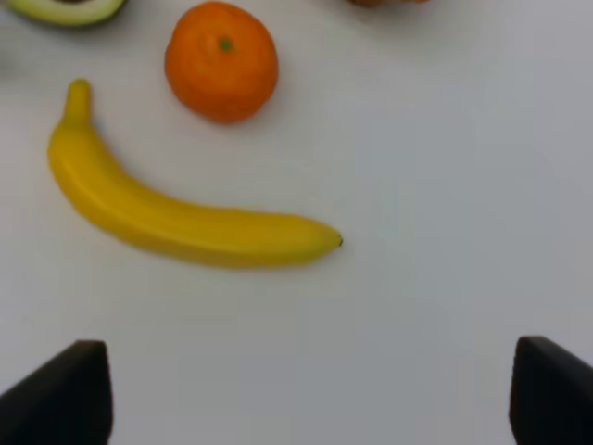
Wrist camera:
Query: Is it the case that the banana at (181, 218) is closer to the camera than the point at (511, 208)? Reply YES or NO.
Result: YES.
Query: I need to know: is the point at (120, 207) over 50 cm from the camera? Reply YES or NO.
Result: NO.
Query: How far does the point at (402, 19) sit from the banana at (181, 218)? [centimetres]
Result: My estimate is 26.3 cm.
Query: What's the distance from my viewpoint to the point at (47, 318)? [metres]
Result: Maybe 0.327 m.
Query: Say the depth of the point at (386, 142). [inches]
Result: That's 17.0 in.
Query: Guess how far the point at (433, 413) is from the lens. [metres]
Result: It's roughly 0.394 m from the lens.
